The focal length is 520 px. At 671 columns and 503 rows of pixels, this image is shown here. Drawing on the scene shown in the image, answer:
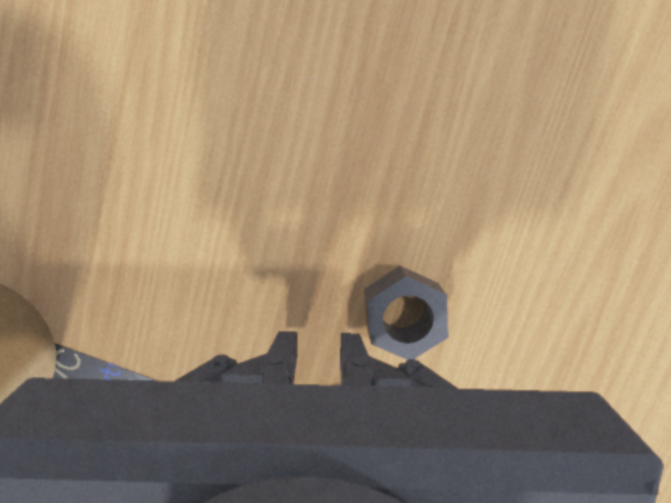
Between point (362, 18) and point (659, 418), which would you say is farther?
point (659, 418)

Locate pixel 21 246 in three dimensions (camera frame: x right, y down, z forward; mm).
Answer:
(-106, -2, 173)

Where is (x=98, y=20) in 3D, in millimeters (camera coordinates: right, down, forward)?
(-72, -71, 157)

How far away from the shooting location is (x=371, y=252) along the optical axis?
17.7 cm

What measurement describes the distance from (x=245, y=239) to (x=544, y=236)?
10.1 cm

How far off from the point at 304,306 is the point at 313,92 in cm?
7.2

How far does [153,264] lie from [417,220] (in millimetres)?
91

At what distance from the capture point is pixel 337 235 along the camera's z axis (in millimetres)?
175

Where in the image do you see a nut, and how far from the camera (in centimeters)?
[415, 333], 17.6 centimeters

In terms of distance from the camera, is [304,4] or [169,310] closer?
[304,4]

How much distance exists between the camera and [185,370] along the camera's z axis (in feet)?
0.61

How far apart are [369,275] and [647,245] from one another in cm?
9.5

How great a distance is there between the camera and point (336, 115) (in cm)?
16.6

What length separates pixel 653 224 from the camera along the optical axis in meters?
0.18

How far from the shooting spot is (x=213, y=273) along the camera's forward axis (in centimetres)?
17.7

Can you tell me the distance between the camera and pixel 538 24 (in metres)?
0.16

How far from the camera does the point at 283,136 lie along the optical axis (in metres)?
0.17
